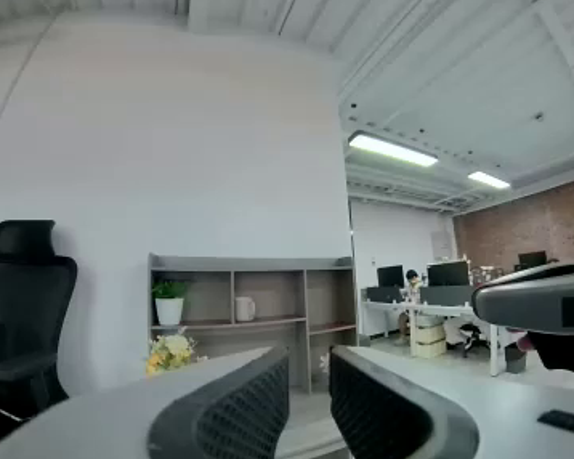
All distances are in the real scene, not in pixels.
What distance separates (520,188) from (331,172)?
16.317 ft

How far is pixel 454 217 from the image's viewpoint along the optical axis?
4.77 meters

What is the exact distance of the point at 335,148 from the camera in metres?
1.39

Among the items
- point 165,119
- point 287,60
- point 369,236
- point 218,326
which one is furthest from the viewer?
point 369,236

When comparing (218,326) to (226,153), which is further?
(226,153)

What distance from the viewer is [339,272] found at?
1204 mm

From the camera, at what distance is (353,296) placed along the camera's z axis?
108.1 centimetres

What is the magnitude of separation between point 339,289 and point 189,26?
1772 mm

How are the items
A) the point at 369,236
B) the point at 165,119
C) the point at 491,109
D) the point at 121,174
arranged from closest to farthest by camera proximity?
the point at 121,174
the point at 165,119
the point at 491,109
the point at 369,236

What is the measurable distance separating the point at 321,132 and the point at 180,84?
0.83 metres

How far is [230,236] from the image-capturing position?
1.07 metres

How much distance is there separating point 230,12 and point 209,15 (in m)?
0.14

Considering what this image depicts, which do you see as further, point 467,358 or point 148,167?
point 467,358

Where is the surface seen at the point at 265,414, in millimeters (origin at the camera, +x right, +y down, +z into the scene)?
(-10, 78, 87)

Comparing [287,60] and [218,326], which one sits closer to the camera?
[218,326]

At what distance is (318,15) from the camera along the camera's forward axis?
1.35 meters

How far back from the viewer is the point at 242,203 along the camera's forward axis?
1121 mm

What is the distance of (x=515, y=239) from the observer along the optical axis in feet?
12.20

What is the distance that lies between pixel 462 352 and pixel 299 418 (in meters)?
3.23

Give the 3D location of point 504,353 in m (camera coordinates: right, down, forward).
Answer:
(2.335, 1.374, 1.876)

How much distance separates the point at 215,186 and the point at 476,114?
9.743 feet

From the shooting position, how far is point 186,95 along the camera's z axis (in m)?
1.13

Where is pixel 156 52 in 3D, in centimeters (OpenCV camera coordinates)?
(-75.9, -100.1, 112.4)
